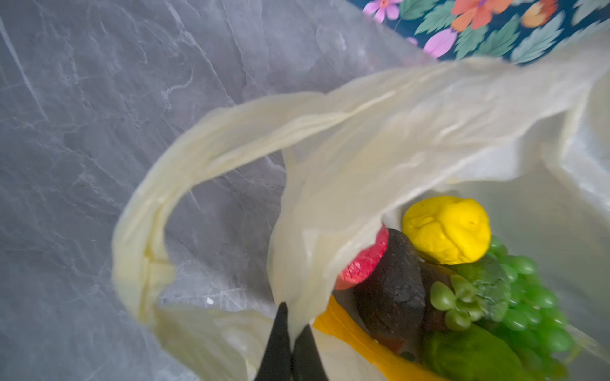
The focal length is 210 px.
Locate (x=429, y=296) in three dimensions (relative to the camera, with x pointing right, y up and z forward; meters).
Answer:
(0.118, -0.084, 0.183)

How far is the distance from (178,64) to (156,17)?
51 millimetres

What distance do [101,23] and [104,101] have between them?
0.243 ft

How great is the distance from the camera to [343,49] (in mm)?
285

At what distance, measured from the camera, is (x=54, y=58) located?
171 mm

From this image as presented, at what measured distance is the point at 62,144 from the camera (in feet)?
0.520

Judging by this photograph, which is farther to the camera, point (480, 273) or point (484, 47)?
point (484, 47)

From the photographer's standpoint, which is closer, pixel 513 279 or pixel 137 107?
pixel 137 107

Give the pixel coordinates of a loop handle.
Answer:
[198,158]

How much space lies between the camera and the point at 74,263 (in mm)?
145

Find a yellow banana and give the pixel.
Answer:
(346, 332)

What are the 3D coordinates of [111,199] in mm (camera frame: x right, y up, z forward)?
(-137, -5, 161)

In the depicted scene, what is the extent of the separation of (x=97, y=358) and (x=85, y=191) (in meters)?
0.106

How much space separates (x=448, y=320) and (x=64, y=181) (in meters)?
0.318

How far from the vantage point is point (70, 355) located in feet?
0.439

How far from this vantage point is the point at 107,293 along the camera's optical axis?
0.483 feet

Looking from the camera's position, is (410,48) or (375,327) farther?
(410,48)

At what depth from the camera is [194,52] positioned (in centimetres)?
21.2

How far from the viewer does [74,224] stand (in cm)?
15.0

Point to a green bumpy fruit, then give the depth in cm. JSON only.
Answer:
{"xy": [472, 358], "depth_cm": 16.7}
